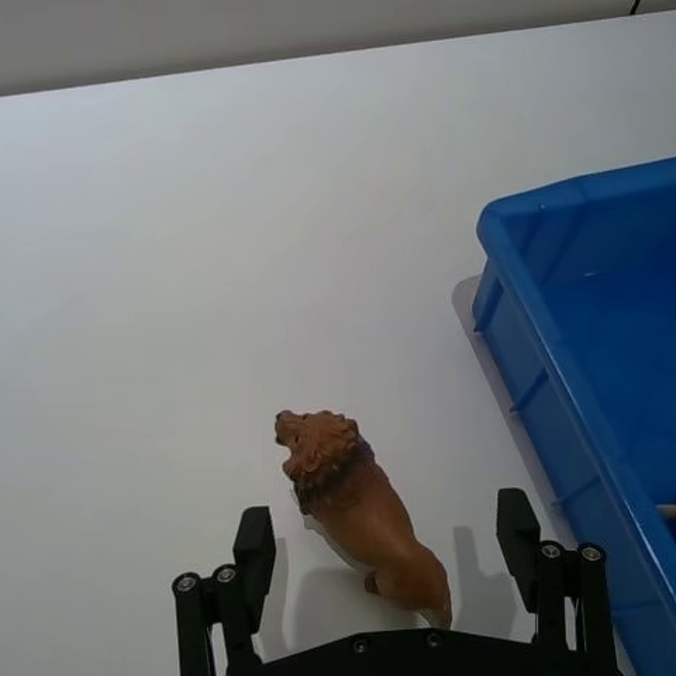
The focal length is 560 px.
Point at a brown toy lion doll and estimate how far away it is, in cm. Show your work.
Location: (358, 513)
Opposite edges: (293, 412), (414, 611)
Size in the image = sqrt((414 - 293)^2 + (611 - 412)^2) = 233 px
Physical size: about 8.3 cm
Depth = focal length * physical size / size in the image = 560 * 8.3 / 233 = 19.9 cm
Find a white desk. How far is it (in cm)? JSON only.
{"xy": [97, 282], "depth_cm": 29.6}
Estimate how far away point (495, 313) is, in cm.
26.6
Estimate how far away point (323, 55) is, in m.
0.409
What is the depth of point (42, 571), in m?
0.222
